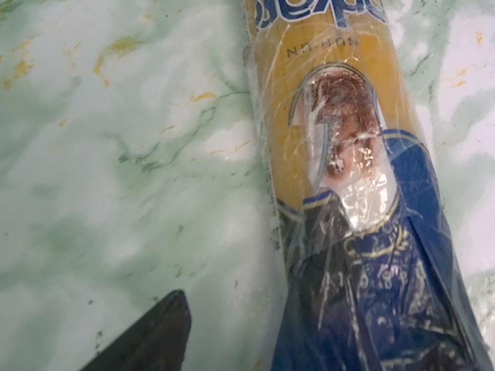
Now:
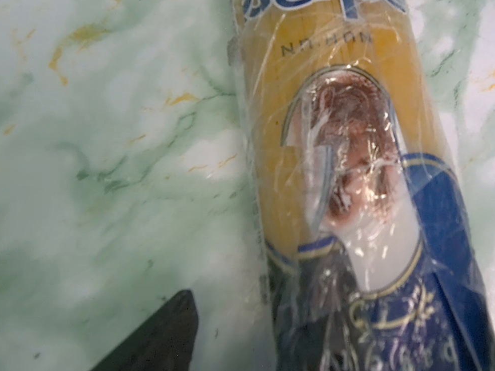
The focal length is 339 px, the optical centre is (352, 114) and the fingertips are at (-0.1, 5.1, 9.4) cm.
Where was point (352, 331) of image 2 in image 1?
[346, 258]
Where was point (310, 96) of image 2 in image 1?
[310, 86]
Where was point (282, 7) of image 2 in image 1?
[286, 19]
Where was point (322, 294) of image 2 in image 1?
[322, 233]
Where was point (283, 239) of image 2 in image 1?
[291, 196]
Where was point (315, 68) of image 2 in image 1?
[314, 65]
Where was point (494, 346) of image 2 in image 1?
[456, 273]
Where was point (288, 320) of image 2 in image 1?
[296, 255]
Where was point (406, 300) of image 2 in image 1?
[387, 236]
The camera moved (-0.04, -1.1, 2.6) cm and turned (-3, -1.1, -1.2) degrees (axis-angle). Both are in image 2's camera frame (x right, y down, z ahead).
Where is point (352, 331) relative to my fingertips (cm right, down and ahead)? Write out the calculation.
Same point in image 1: (346, 258)
Lens distortion: small
With the camera's turn undone = (346, 258) rotated by (3, 1.1, 1.2) degrees = (350, 237)
Disparity in y = 237 - 331 = -94 px
Pixels from centre = 237 - 114 = 123 px
Depth = (focal length × move down - pixels from centre × move ahead) / disparity = (339 × (-1.1) - 123 × 2.6) / (-94) = (-372.9 - 319.8) / (-94) = -692.7 / (-94) = 7.4 cm
Right of the camera ≈ 0.0 cm
Down from the camera ≈ 4.4 cm
From the fingertips = (right, down, depth) - fingertips = (0.0, 4.4, 7.4) - (-0.1, 5.1, 9.4) = (0.1, -0.7, -2.0) cm
Between the fingers? maybe
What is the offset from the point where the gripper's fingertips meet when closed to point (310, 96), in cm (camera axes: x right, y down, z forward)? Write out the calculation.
Same point in image 1: (310, 86)
Lens distortion: small, but non-square pixels can throw off triangulation
Depth ≈ 9.4 cm
Right of the camera = (x - centre x) × depth / focal length = (310 - 352) × 9.4 / 339 = -1.2 cm
Down from the camera = (y - centre y) × depth / focal length = (96 - 114) × 9.4 / 339 = -0.5 cm
From the fingertips = (right, down, depth) - fingertips = (-1.2, -0.5, 9.4) - (-0.1, 5.1, 9.4) = (-1.1, -5.6, 0.0) cm
Between the fingers? no
